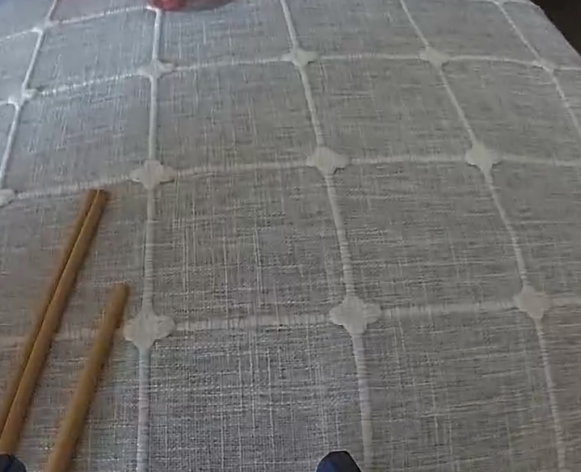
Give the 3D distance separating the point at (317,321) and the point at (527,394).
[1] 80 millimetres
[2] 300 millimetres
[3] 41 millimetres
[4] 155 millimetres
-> 1
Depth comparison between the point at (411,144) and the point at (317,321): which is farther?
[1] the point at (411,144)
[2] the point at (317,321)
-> 1
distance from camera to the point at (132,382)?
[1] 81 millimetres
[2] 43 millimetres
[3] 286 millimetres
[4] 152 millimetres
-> 4
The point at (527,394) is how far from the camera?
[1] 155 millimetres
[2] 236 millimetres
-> 1
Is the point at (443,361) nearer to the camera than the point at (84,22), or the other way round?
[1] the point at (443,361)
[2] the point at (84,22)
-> 1
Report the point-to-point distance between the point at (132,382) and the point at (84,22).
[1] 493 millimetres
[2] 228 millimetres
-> 2
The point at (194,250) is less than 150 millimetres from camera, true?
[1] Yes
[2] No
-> 2
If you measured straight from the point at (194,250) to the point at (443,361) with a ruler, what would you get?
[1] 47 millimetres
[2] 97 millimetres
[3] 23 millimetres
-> 2
